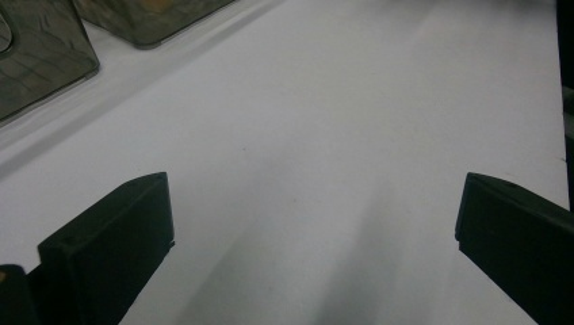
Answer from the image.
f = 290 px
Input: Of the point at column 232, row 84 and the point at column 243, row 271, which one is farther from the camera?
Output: point at column 232, row 84
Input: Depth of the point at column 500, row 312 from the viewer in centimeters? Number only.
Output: 12.5
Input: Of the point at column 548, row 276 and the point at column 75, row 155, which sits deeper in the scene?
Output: point at column 75, row 155
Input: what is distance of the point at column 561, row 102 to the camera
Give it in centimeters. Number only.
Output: 22.6
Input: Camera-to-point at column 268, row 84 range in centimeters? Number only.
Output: 19.8
